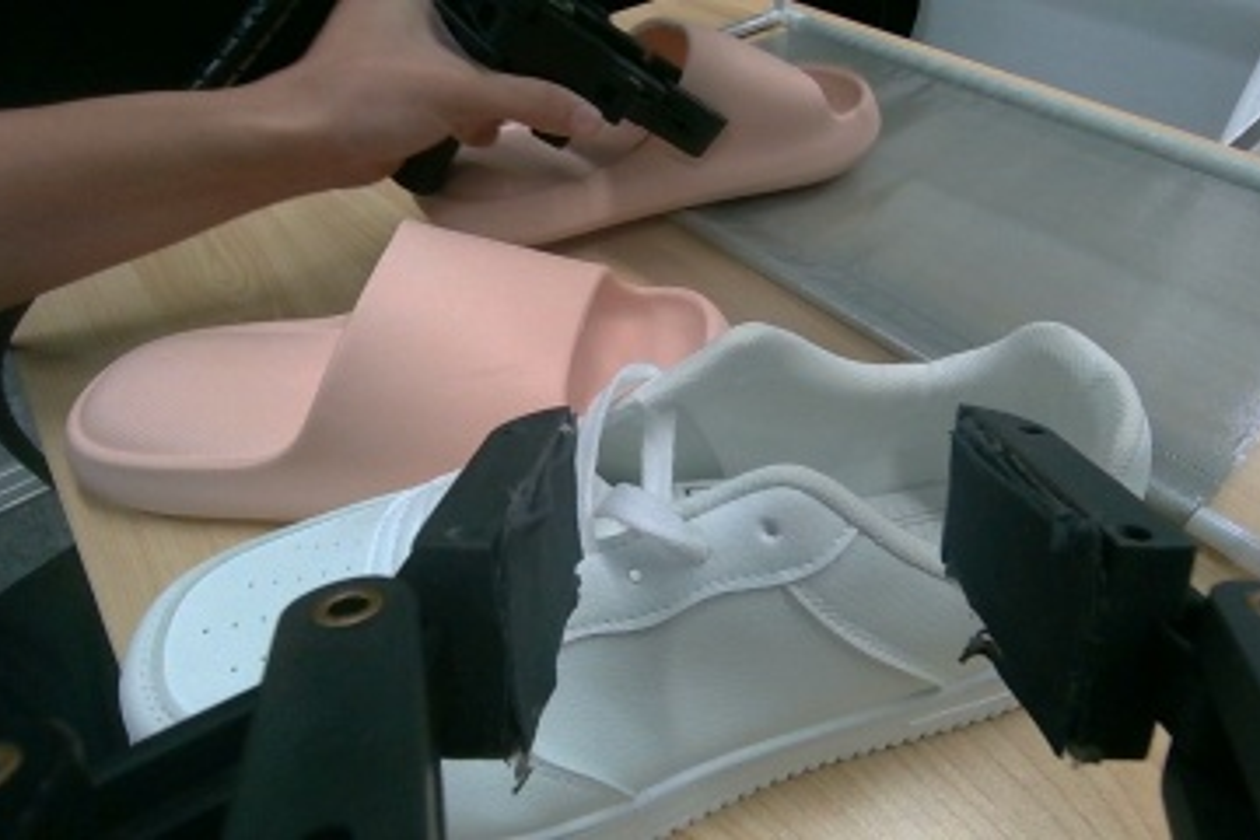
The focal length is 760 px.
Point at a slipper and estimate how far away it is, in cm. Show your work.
Pixel: (281, 418)
Edges: (106, 497), (596, 266)
Size in the image = sqrt((596 - 106)^2 + (497 - 266)^2) = 542 px
Real size: about 20.7 cm
Depth = focal length * real size / size in the image = 760 * 20.7 / 542 = 29.0 cm
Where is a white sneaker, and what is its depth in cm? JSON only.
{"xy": [775, 621], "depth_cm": 16.6}
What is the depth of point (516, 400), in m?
0.257
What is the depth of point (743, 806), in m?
0.212
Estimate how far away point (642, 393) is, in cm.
19.0
